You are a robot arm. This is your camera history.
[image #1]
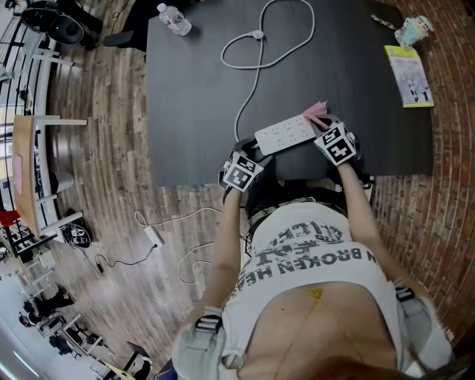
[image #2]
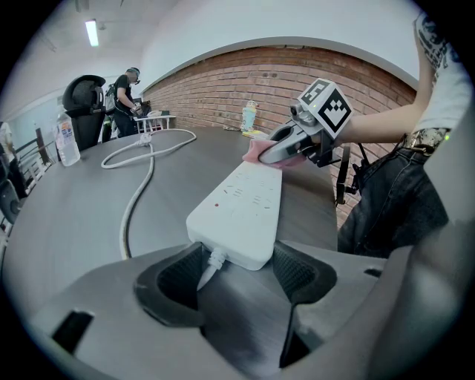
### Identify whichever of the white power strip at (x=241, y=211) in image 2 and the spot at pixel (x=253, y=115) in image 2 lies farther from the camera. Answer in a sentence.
The spot at pixel (x=253, y=115) in image 2 lies farther out.

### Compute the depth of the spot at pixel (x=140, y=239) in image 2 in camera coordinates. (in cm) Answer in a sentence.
I'd say 9.5 cm.

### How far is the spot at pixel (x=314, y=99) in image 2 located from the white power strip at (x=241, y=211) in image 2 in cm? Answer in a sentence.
It's about 20.3 cm.

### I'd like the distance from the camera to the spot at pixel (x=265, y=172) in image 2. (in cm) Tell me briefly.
Roughly 20.8 cm.

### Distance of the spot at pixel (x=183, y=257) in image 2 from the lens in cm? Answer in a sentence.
The camera is 6.1 cm from the spot at pixel (x=183, y=257) in image 2.

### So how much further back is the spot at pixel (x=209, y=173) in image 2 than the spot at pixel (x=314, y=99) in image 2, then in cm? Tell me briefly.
9.8 cm farther.

